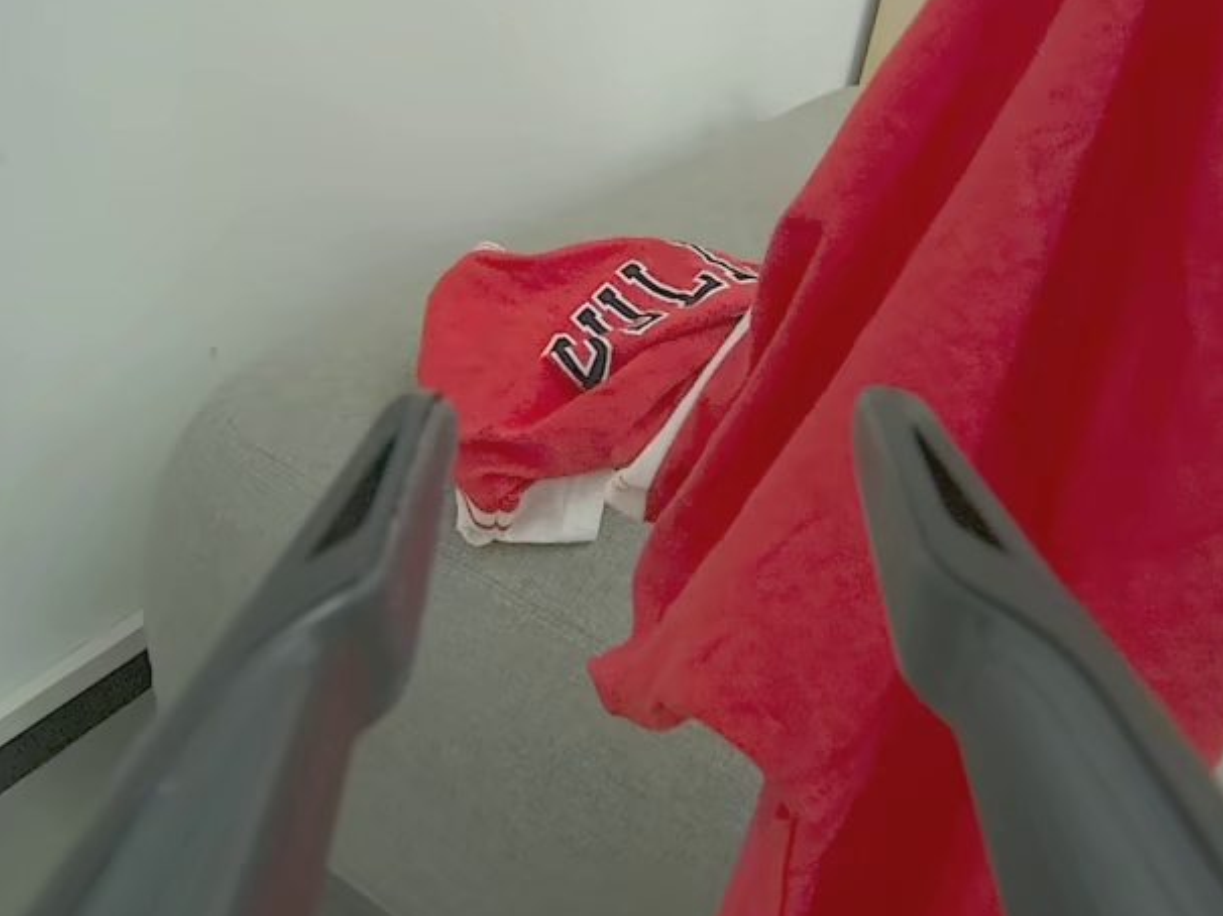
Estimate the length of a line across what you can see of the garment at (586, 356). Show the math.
Actual size ≈ 14.9 cm
Edges: (584, 245), (591, 538)
Size in the image = sqrt((591 - 584)^2 + (538 - 245)^2) = 293 px
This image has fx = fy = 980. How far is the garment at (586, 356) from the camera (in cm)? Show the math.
Distance from the camera = focal length * actual size / size in the image = 980 * 14.9 / 293 = 49.8 cm
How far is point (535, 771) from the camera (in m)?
0.42
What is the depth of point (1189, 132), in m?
0.18
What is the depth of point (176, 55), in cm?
58.2
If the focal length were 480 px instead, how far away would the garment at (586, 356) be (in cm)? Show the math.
Distance from the camera = focal length * actual size / size in the image = 480 * 14.9 / 293 = 24.4 cm
